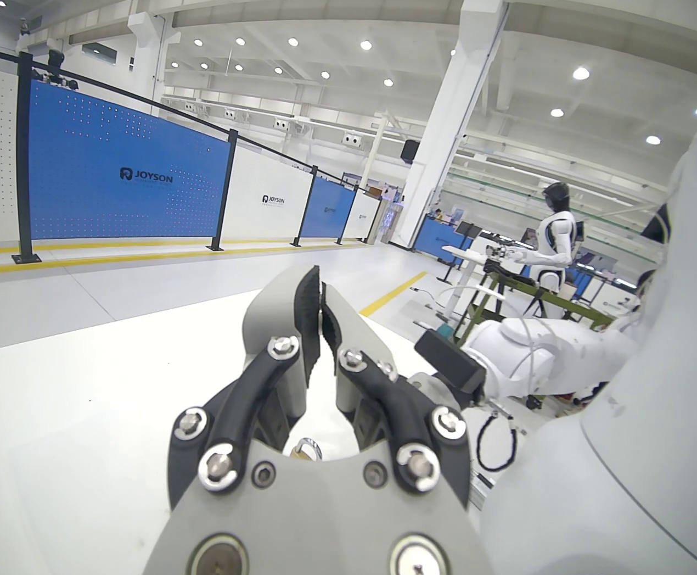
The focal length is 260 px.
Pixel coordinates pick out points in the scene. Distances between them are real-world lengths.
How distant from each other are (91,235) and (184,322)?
6.166 ft

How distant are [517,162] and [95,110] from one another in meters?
8.772

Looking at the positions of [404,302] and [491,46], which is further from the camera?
[491,46]

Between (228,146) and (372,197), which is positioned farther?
(372,197)

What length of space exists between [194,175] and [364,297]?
1966mm

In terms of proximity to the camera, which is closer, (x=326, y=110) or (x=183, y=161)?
(x=183, y=161)

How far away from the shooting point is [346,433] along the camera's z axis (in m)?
0.421

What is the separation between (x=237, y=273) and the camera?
2.225 m

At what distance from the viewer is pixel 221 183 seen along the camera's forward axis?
2.369 m

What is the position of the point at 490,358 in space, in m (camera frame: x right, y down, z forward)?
(0.208, 0.104, 0.393)

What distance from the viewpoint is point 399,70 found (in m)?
7.216

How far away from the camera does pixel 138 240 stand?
6.343 feet

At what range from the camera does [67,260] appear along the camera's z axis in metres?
1.469

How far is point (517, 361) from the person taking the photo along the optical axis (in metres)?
0.381

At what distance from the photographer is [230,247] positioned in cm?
266.8

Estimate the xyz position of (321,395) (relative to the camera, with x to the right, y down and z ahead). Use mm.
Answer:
(-49, 199, 478)

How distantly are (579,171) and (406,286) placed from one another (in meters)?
6.898

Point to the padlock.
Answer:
(305, 451)
